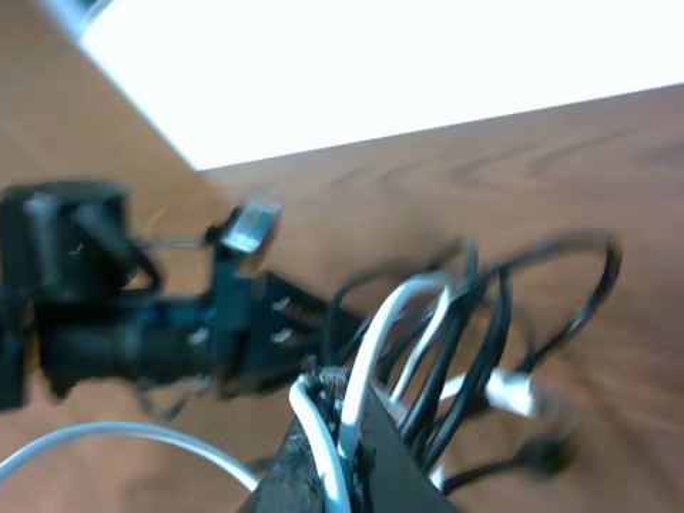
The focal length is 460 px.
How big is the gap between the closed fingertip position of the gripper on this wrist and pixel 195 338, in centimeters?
19.9

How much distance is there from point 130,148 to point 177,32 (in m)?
0.334

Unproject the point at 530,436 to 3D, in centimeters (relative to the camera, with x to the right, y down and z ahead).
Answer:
(12.9, 12.3, 31.9)

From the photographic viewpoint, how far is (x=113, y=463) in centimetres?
53.6

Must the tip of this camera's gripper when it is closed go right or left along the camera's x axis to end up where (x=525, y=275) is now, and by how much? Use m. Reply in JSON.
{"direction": "right", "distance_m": 0.163}

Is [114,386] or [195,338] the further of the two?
[114,386]

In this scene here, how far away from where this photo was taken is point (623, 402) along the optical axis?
0.994 feet

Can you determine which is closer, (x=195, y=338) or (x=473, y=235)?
(x=195, y=338)

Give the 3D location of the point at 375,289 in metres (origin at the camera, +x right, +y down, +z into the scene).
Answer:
(0.035, 0.036, 0.494)

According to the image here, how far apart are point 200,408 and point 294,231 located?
268 millimetres

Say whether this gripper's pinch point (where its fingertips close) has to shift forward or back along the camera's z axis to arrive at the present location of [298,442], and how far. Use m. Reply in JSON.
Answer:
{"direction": "back", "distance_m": 0.021}

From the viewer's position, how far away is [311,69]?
669mm

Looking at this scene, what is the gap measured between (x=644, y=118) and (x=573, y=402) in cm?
29.8

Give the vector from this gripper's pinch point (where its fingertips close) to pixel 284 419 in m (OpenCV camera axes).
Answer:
(-0.053, 0.123, 0.351)

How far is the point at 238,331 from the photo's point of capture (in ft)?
0.878

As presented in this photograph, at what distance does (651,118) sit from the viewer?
446 millimetres

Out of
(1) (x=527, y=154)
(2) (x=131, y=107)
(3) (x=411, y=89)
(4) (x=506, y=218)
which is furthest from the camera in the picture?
(2) (x=131, y=107)

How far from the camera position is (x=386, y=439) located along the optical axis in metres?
0.070

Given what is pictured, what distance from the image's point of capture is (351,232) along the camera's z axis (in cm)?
58.7

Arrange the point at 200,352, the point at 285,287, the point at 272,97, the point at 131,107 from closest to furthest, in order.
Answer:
1. the point at 200,352
2. the point at 285,287
3. the point at 272,97
4. the point at 131,107

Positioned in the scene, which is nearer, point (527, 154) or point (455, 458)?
point (455, 458)

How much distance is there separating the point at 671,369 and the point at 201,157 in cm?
94.8

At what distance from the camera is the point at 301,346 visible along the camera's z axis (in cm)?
28.7

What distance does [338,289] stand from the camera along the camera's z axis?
522 mm

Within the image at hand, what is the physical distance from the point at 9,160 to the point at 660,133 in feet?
3.246

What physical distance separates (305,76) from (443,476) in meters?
0.567

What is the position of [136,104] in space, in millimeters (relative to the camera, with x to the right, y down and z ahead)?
(-445, -328, 979)
